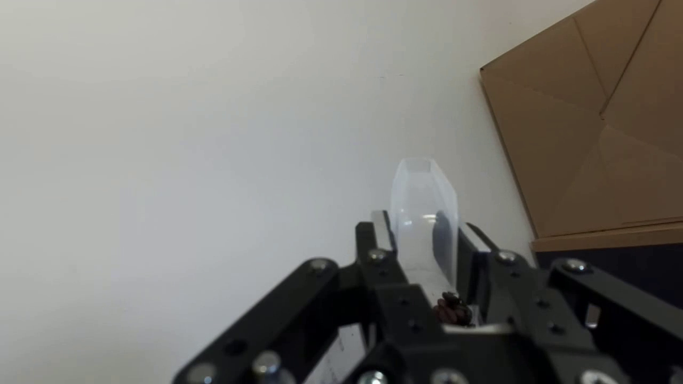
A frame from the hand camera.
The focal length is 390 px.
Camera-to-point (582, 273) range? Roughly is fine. The camera is separated from point (582, 273) by 0.12 m.
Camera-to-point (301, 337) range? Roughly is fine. The camera is separated from point (301, 337) by 0.10 m.
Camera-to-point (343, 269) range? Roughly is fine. The camera is separated from point (343, 269) by 0.13 m.
